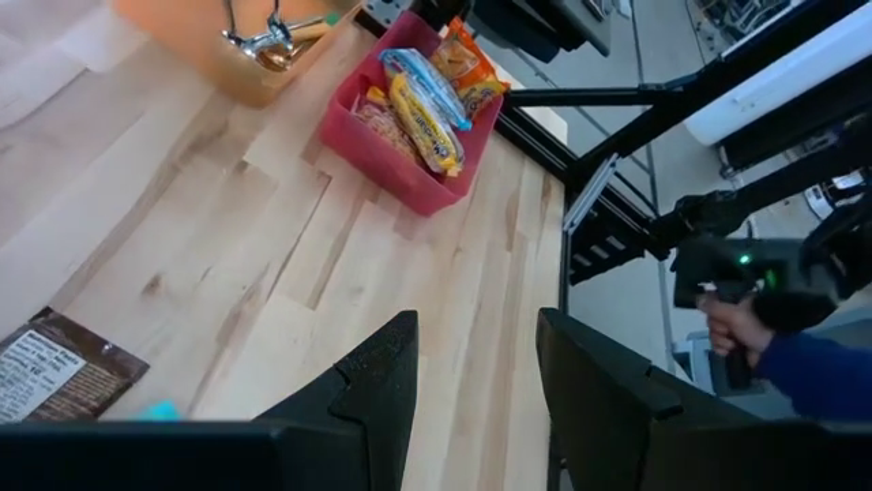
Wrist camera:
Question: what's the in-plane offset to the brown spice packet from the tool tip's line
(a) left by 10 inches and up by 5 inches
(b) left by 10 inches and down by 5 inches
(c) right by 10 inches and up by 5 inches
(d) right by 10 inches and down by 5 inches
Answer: (b)

